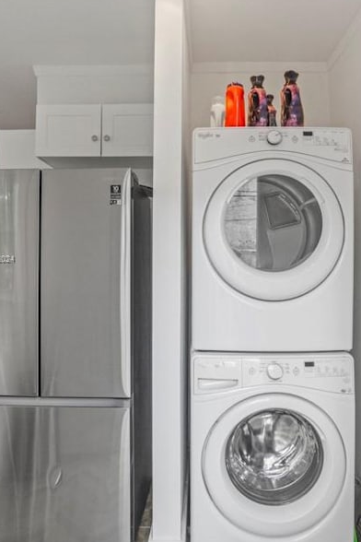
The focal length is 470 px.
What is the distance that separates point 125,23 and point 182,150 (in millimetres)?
841

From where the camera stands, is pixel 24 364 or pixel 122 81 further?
pixel 122 81

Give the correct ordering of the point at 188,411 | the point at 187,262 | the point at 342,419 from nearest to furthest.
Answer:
1. the point at 342,419
2. the point at 188,411
3. the point at 187,262

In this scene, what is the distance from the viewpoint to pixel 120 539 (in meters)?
2.01

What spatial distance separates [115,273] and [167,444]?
710 millimetres

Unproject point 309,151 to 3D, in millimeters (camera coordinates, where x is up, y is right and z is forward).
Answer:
(463, 501, 1809)

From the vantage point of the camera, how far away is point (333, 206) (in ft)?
5.92

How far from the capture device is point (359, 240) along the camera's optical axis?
223cm

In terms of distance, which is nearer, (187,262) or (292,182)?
(292,182)

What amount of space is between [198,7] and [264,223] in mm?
1155

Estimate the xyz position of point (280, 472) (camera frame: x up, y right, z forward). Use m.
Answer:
(-0.81, 0.40, 1.92)

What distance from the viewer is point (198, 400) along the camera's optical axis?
182cm

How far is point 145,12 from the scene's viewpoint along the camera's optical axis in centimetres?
228

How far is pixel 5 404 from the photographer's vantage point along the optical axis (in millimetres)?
2033

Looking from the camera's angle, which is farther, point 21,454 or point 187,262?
point 187,262

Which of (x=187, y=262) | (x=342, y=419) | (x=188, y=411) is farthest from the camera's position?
(x=187, y=262)

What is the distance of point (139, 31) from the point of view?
2.48m

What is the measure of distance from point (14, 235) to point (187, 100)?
1.19 meters

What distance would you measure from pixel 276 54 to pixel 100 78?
1.11 metres

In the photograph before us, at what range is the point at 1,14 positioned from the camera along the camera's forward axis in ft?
7.70

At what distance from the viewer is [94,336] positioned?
1.99 m

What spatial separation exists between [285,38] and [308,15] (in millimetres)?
256

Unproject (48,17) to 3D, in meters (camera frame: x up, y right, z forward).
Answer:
(1.28, -0.67, 2.37)
